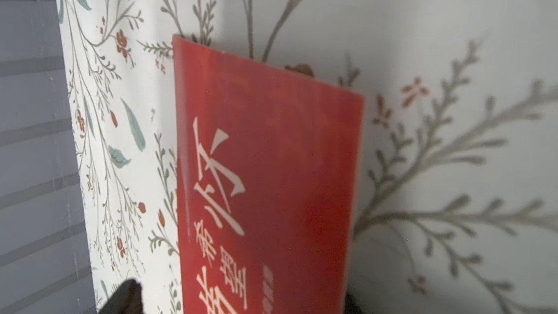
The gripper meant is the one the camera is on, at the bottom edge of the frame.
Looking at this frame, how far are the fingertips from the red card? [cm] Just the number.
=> 4.9
